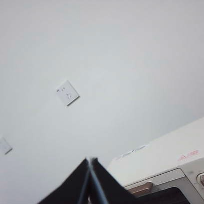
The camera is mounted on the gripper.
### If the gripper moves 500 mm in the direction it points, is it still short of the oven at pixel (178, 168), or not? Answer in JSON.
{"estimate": false}

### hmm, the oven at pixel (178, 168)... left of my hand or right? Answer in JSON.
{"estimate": "right"}

